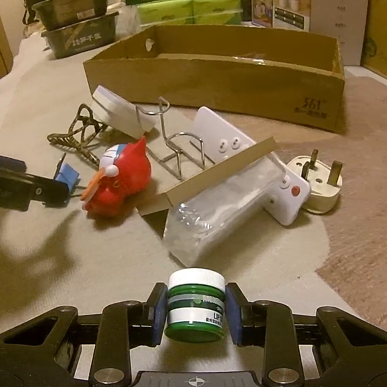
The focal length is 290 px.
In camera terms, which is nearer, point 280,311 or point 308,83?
point 280,311

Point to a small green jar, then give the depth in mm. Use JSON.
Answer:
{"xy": [196, 309], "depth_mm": 112}

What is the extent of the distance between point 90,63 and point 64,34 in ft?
1.23

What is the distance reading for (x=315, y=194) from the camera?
217mm

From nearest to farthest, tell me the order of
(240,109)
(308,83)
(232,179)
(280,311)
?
(280,311) < (232,179) < (308,83) < (240,109)

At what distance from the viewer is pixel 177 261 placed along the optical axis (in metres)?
0.20

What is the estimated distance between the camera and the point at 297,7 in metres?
0.42

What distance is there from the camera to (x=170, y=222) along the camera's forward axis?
177mm

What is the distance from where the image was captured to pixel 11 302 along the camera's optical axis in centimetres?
18.5

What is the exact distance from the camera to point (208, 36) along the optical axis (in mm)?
483

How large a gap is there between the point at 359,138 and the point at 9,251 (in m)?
0.38

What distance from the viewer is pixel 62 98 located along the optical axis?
445 millimetres

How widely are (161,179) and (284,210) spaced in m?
0.12

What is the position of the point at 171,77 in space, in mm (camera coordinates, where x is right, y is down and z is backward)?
(-26, -139, -337)

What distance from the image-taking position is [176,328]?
0.356 feet

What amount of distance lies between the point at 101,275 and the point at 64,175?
119 millimetres

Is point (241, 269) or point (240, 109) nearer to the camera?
point (241, 269)

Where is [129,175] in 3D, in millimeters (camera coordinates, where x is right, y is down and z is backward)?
(-50, -15, -230)
